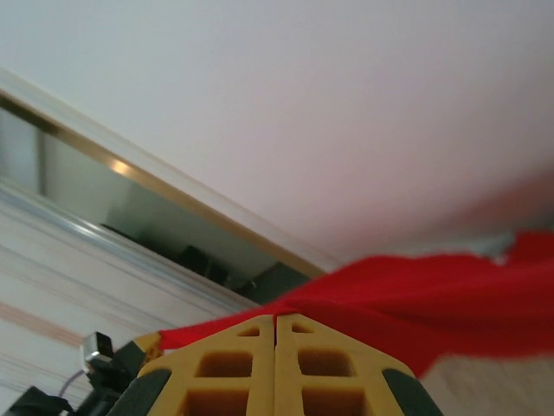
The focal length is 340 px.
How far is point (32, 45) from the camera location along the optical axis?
1.966 ft

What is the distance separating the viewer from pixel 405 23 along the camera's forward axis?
0.430 m

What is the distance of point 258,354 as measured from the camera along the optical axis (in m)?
0.069

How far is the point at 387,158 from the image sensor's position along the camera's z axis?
591mm

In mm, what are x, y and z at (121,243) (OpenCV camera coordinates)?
(-411, 100, 910)

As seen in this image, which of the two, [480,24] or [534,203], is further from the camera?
[534,203]

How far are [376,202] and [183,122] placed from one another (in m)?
0.406

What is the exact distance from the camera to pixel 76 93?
2.156 ft

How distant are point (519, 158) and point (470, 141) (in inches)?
3.19

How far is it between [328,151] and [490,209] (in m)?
0.313

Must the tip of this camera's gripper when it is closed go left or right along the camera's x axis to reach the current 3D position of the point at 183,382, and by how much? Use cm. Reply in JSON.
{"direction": "left", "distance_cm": 1.7}

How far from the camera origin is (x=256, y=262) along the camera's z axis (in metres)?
3.823

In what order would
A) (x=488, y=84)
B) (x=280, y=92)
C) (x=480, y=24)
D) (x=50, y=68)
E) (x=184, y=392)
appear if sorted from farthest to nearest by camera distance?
(x=50, y=68), (x=280, y=92), (x=488, y=84), (x=480, y=24), (x=184, y=392)

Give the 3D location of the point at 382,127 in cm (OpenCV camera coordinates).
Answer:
(17.3, -12.6, 55.0)

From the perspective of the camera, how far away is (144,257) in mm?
927

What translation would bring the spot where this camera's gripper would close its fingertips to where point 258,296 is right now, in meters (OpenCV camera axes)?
(-0.182, 0.957, 3.625)

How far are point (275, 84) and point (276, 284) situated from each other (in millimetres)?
3093

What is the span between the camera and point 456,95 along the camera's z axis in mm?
480

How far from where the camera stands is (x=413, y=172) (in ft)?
1.964

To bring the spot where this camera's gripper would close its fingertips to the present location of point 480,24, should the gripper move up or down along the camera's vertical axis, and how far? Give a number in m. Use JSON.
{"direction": "up", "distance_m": 0.254}

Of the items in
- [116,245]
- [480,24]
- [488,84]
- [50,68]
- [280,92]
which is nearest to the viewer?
[480,24]

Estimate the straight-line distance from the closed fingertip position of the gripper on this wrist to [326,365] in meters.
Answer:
0.023

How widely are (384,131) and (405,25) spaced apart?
6.43 inches

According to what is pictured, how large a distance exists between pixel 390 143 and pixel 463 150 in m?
0.112

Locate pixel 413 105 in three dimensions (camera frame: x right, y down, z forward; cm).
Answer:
(20.7, -15.0, 50.8)

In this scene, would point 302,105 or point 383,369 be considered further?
point 302,105
